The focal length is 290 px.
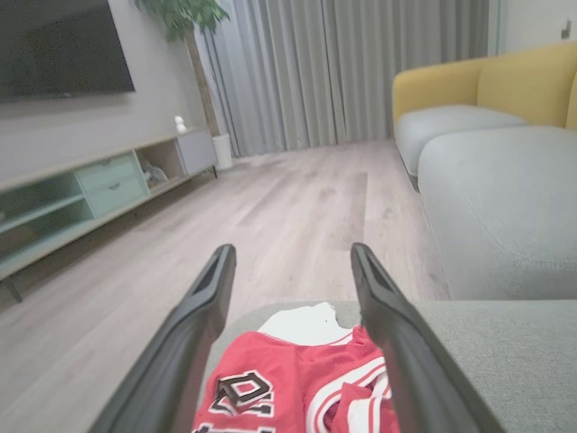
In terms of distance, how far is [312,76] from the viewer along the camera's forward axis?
10.992 feet

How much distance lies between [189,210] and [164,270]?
823mm

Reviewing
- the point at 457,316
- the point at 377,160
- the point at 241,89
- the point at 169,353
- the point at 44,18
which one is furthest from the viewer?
the point at 241,89

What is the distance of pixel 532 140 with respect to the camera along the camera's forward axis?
3.159ft

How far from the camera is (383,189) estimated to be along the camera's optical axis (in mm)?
1847

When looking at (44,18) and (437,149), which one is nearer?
(437,149)

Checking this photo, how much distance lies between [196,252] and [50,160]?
118.0 centimetres

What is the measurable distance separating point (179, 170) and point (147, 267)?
1248 mm

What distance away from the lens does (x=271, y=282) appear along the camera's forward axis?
112.1cm

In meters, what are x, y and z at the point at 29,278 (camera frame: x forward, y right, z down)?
(1.519, -1.382, 0.331)

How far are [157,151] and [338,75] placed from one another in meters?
2.097

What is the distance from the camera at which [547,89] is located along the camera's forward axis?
131.5 cm

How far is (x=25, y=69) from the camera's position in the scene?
5.219 feet

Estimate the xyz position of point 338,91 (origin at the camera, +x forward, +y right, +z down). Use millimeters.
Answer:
(3338, 562, -1406)

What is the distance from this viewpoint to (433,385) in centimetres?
5.9

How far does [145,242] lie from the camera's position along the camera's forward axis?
1.703 m

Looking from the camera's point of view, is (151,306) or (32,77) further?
(32,77)

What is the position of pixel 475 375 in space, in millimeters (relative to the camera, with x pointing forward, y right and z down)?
(247, 165, 141)

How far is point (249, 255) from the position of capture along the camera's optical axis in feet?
4.428

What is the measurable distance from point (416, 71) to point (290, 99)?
1.492 meters

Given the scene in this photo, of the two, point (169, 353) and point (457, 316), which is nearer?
point (169, 353)

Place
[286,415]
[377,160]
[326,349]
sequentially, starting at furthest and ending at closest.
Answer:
[377,160]
[326,349]
[286,415]

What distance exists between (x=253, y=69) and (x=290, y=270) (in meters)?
3.034
